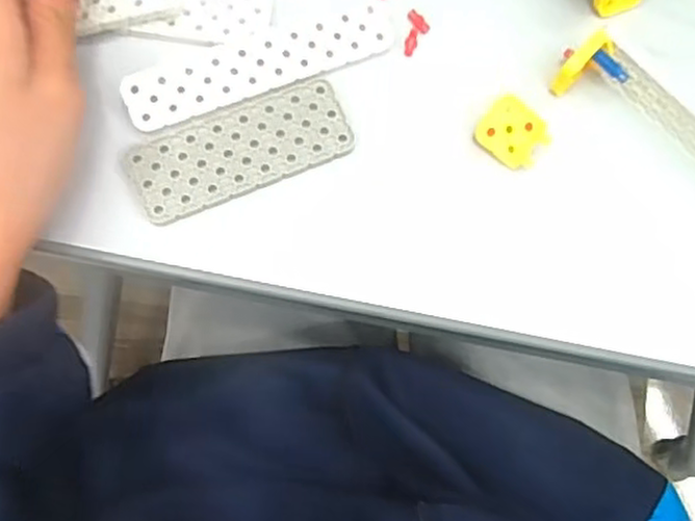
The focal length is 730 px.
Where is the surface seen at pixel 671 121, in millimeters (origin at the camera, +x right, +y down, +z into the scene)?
(152, -63, 348)

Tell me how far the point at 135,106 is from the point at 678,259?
0.866 feet

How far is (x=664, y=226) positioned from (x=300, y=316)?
22.2cm

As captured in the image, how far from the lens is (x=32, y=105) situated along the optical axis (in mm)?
285

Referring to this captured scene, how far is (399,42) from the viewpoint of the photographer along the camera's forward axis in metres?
0.357

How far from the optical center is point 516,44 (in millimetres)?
360

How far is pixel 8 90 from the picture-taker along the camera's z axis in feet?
0.920

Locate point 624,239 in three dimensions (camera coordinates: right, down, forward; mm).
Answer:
(134, -8, 350)

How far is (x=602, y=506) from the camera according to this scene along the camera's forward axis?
1.402ft

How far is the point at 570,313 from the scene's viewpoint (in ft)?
1.149

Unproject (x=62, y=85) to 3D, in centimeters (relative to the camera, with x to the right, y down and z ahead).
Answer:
(-10.8, -6.4, 29.3)

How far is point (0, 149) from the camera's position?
281 millimetres

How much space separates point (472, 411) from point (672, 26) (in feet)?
0.750

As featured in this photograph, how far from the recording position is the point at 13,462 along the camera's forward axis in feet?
0.968

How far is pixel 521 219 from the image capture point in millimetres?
351
